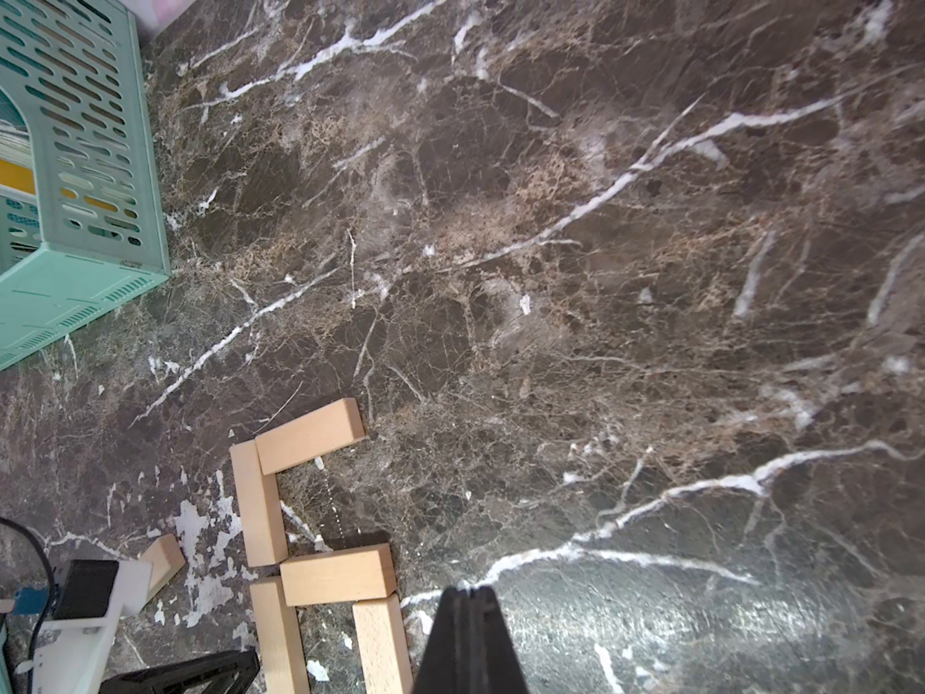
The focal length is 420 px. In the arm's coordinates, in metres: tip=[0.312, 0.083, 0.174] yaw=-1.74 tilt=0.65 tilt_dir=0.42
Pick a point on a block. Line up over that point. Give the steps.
Block: at (326, 430)
Spot straight below the gripper: (575, 485)
Error right in the picture ≈ -0.171 m
Error up in the picture ≈ 0.025 m
Picture right, in the arm's axes = (cos(yaw), sin(yaw)) = (cos(-1.74), sin(-1.74)) = (-0.168, -0.986)
Picture up, in the arm's axes = (-sin(yaw), cos(yaw)) = (0.986, -0.168)
Move = error right · picture right + error up · picture up = -0.171 · (-0.168, -0.986) + 0.025 · (0.986, -0.168) = (0.053, 0.164) m
Target = tip + move = (0.312, 0.083) + (0.053, 0.164) = (0.365, 0.247) m
Distance to move = √(0.053² + 0.164²) = 0.172 m
Lined up before moving (within 0.02 m)? 0.172 ≥ 0.02, so no
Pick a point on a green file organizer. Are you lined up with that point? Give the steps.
Green file organizer: at (78, 252)
Spot straight below the gripper: (575, 485)
Error right in the picture ≈ -0.359 m
Error up in the picture ≈ 0.149 m
Picture right, in the arm's axes = (cos(yaw), sin(yaw)) = (cos(-1.74), sin(-1.74)) = (-0.168, -0.986)
Picture up, in the arm's axes = (-sin(yaw), cos(yaw)) = (0.986, -0.168)
Move = error right · picture right + error up · picture up = -0.359 · (-0.168, -0.986) + 0.149 · (0.986, -0.168) = (0.207, 0.329) m
Target = tip + move = (0.312, 0.083) + (0.207, 0.329) = (0.519, 0.412) m
Distance to move = √(0.207² + 0.329²) = 0.389 m
Lined up (within 0.02 m)? 0.389 ≥ 0.02, so no
